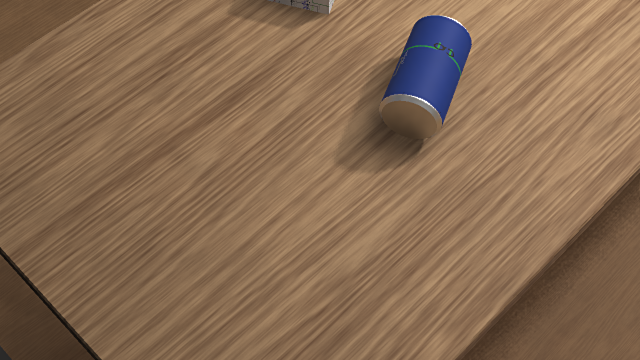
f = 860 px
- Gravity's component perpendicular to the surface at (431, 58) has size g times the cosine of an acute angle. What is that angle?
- 4°
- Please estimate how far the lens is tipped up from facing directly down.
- 33°
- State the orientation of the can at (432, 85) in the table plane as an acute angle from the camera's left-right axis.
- 69°
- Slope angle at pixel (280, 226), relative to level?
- 0°
